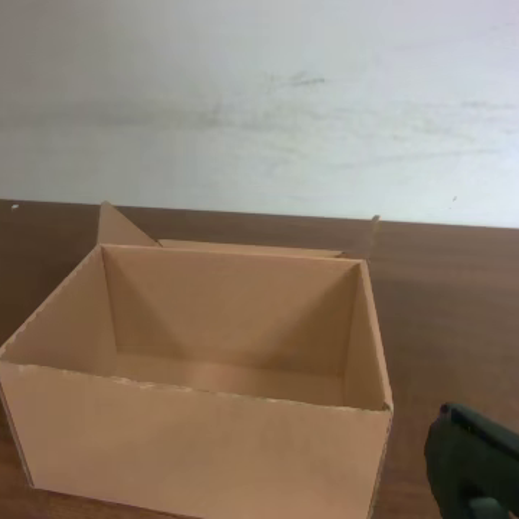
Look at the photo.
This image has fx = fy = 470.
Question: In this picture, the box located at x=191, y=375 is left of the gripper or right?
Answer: left

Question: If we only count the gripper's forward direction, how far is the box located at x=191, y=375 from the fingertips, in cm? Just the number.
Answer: 22.0

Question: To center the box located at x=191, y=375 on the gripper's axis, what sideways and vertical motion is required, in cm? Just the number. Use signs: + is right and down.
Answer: [-1.6, 17.0]

